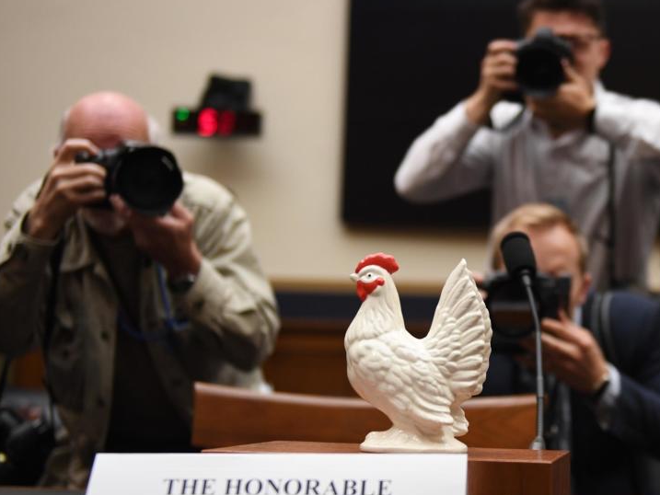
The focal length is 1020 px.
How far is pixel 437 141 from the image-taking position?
7.10 feet

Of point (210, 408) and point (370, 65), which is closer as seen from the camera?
point (210, 408)

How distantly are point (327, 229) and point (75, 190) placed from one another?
214 centimetres

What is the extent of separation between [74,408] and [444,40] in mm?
2340

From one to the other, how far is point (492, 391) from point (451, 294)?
1.01 metres

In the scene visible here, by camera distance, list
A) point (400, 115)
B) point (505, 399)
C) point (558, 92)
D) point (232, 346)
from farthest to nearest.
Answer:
point (400, 115), point (558, 92), point (232, 346), point (505, 399)

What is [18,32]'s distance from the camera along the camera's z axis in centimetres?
390

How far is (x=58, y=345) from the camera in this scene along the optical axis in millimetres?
1732

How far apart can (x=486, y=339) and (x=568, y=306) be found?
0.80 meters

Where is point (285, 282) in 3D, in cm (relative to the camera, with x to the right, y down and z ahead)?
(-16, 13, 372)

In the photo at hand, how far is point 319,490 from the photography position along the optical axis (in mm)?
693

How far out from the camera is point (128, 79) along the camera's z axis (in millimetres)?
3831

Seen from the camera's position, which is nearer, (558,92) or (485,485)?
(485,485)

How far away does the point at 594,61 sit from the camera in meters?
2.15

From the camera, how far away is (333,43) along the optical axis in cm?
379

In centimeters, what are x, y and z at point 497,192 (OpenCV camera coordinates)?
(38, -12, 227)

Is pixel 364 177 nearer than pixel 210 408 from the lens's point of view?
No

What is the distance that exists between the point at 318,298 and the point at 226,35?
1.05 meters

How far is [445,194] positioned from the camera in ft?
7.41

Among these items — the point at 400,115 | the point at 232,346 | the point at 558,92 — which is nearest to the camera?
the point at 232,346

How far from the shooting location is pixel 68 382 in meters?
1.71

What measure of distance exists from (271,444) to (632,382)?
0.93 meters

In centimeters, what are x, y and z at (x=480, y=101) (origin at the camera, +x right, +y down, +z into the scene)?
(31, -30, 208)
